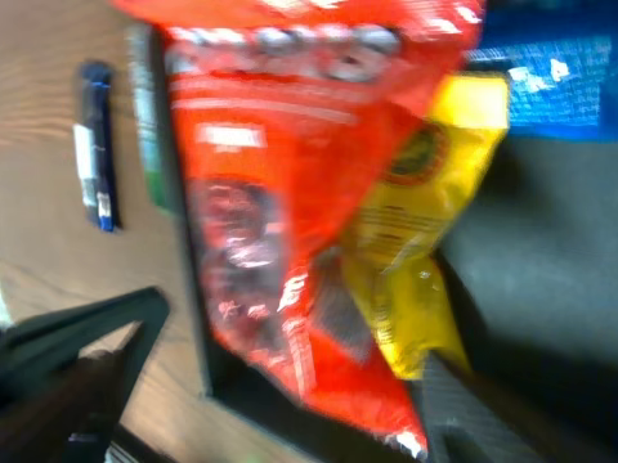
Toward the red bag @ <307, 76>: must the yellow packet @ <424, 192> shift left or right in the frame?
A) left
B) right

A

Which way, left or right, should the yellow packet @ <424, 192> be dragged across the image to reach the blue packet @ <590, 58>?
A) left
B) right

B

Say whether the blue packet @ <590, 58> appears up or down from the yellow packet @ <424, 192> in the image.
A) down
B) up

B

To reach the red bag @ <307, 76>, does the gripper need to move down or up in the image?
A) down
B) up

B

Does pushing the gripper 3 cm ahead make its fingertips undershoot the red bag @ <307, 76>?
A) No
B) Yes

B

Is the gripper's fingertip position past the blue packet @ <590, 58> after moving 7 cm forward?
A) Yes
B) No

A

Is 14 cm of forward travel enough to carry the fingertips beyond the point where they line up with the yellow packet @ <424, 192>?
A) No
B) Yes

B

